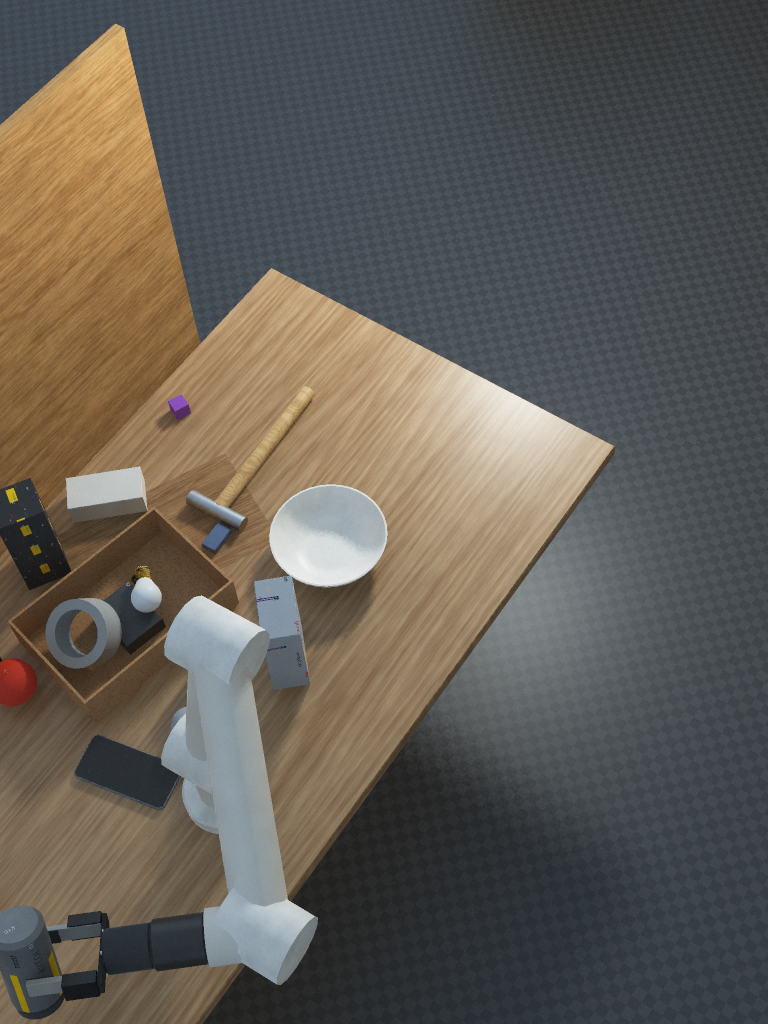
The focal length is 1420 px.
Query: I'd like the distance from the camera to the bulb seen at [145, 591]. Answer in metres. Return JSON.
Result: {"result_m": 2.25}
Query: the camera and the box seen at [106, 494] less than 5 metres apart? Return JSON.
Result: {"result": true}
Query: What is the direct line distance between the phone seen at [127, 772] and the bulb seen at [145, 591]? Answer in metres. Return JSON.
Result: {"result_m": 0.28}
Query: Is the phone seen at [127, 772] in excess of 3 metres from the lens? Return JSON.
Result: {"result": false}
